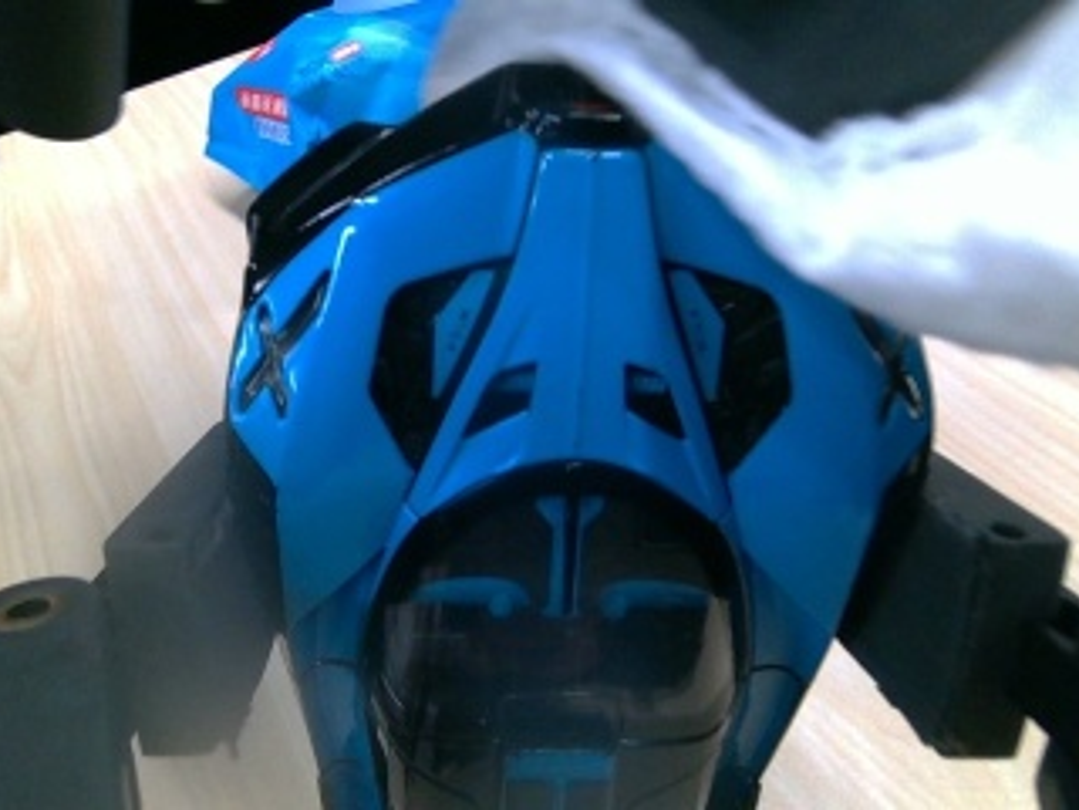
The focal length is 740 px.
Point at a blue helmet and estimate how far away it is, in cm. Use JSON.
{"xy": [581, 430], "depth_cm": 6.3}
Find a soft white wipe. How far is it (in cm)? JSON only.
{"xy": [1003, 160], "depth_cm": 6.2}
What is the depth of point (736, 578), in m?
0.068
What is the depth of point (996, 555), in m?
0.065
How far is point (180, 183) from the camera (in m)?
0.385
